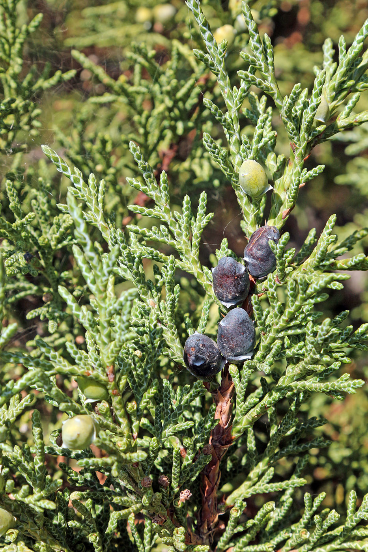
> How much does the cluster of dark berries measure along its longest side?
Approximately 27 millimeters
> What is the distance between the camera and the green unripe juniper cone at 253,179?
Approximately 91 millimeters
> what depth is the purple juniper cone at 236,336 at
Approximately 87 millimeters
